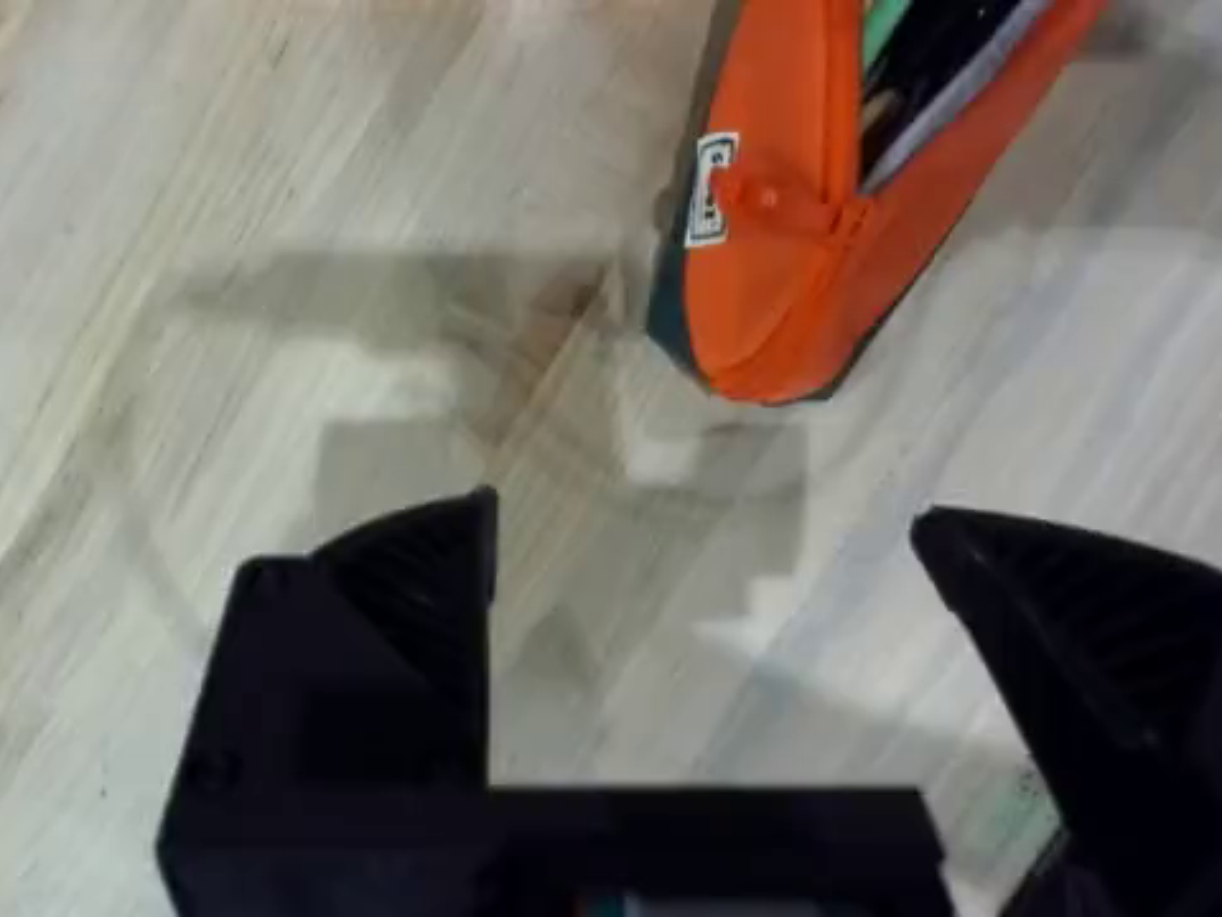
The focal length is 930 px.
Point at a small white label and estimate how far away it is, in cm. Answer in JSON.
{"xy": [719, 143], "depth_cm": 31.6}
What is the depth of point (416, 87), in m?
0.347
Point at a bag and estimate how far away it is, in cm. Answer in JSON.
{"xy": [798, 253], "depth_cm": 27.7}
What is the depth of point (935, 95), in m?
0.275
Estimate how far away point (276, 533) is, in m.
0.359
